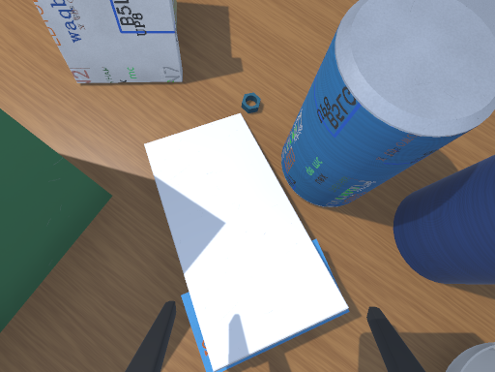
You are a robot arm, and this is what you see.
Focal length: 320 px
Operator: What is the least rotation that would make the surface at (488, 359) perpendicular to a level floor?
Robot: 90°.
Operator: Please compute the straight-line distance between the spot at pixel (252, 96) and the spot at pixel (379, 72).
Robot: 13.6 cm.
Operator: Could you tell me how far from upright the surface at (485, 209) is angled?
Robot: 0°.
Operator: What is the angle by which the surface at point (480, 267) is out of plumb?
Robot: 0°.
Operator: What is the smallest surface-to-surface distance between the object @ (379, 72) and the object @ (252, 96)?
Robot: 3.1 cm.
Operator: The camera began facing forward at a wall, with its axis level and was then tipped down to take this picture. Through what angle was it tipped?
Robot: 73°.
